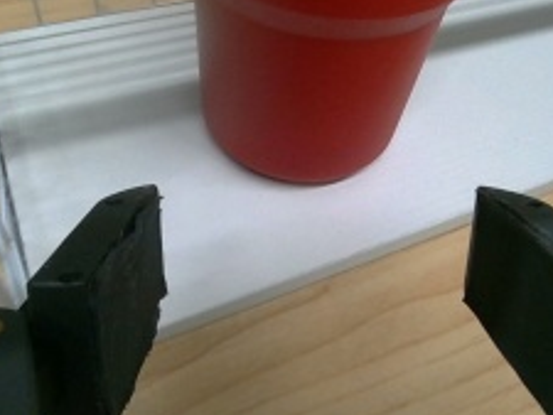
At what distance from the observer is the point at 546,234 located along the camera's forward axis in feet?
0.269

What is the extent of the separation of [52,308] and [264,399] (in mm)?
101

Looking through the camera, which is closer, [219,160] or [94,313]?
[94,313]

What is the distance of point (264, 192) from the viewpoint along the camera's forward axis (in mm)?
182

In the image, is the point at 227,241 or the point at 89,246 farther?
the point at 227,241

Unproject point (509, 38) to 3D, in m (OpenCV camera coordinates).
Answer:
(0.111, -0.081, 0.254)

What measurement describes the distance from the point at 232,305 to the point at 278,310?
19mm

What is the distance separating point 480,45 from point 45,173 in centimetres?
19.7

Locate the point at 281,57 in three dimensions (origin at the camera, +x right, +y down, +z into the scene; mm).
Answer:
(1, -40, 141)

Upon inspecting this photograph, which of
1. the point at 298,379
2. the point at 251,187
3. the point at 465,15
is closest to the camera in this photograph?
the point at 298,379

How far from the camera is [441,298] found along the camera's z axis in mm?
183

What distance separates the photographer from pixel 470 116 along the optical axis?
21.7 centimetres

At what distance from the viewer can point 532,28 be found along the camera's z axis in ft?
0.858

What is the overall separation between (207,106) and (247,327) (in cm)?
7.5

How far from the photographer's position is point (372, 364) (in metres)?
0.166

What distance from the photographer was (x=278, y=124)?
161mm

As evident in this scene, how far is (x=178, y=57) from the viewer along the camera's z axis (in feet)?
0.720
